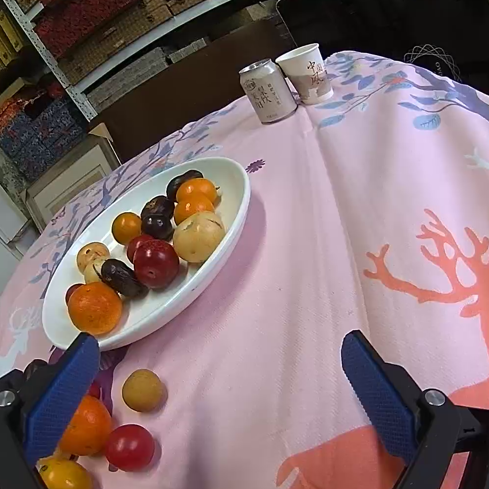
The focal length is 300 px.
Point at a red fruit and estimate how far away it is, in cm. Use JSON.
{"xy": [155, 263], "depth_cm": 23.0}
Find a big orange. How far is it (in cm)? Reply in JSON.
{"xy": [90, 427], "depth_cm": 15.4}
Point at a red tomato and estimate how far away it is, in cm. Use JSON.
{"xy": [130, 445], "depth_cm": 13.8}
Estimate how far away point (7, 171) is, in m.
1.353
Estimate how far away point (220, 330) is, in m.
0.200
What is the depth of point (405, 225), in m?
0.165
